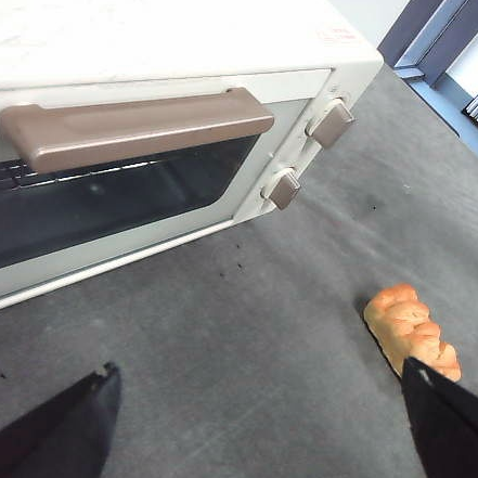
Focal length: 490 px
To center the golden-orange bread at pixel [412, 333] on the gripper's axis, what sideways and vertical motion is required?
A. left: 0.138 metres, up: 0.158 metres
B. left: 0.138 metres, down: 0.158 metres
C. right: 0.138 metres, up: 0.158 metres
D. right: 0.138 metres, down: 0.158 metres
D
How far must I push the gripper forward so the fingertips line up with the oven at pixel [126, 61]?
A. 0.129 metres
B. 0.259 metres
A
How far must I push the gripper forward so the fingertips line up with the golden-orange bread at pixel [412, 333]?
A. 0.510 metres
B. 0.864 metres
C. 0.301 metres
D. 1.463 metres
C
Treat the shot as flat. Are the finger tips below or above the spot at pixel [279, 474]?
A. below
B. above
B
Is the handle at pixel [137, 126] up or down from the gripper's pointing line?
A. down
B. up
B
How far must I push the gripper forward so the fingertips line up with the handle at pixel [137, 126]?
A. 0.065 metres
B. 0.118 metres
B
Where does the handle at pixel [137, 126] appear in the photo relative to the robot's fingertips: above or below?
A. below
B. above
B
